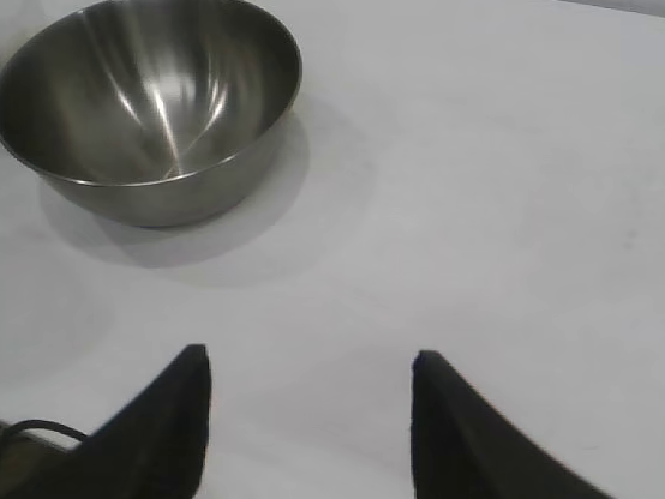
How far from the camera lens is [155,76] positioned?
37.9 centimetres

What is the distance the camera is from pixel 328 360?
0.283 meters

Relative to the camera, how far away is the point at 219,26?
1.209 ft

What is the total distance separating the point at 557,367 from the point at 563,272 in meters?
0.054

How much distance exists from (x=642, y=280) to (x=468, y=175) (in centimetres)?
10.4

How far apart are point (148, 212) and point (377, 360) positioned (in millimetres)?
129

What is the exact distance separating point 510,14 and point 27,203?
14.03 inches

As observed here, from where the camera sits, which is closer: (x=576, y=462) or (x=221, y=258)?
(x=576, y=462)

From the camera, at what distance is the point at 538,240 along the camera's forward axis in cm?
32.7

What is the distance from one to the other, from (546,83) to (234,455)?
0.305 metres

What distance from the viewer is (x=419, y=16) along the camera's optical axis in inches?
17.98

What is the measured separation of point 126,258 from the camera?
31.7cm

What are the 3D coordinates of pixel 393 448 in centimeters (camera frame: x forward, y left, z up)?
(25.9, -2.5, -8.2)

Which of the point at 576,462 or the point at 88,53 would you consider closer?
the point at 576,462

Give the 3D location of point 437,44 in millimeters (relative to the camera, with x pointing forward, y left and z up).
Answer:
(434, -74, 145)

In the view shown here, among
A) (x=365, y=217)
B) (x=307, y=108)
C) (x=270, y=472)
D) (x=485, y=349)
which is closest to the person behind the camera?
(x=270, y=472)

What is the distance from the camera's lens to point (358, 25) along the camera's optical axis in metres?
0.448

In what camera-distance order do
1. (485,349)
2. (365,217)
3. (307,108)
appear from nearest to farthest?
(485,349), (365,217), (307,108)

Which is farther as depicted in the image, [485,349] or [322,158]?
[322,158]

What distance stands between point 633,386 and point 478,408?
0.211m

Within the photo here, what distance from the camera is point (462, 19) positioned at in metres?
0.453

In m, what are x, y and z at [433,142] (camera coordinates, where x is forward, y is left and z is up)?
(0.372, -0.061, 0.065)

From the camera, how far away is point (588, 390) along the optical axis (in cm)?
27.6
